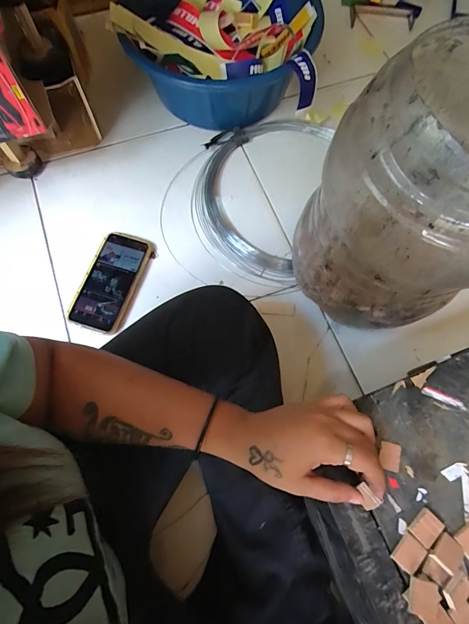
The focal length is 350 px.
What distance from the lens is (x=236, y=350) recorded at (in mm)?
408

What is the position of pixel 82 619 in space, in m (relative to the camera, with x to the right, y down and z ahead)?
(-0.085, 0.172, 0.195)

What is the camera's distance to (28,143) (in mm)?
644

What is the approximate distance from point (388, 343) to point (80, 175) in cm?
62.6

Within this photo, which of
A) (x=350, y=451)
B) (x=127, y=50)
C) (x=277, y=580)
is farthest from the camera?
(x=127, y=50)

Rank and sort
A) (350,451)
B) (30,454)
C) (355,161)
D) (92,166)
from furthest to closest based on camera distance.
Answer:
(92,166) → (355,161) → (350,451) → (30,454)

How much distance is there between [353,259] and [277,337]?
22.1 cm

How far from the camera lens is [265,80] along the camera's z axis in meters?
0.598

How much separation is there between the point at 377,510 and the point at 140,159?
0.665m

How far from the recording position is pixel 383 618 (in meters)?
0.281

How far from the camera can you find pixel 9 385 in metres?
0.255

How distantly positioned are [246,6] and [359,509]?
2.888 ft

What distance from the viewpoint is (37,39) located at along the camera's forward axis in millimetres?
526

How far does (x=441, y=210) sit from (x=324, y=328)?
30.9cm

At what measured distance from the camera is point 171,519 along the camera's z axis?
0.483 m

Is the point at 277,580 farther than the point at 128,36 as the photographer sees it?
No

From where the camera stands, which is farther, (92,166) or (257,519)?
(92,166)

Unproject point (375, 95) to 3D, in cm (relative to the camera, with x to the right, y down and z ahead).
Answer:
(12.6, -19.5, 31.3)

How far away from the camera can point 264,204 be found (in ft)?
2.189

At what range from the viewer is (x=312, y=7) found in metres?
0.635

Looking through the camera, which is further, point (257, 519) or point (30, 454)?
point (257, 519)

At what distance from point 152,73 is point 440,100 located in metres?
0.425

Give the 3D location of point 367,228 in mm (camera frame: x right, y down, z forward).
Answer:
(128, -80, 335)
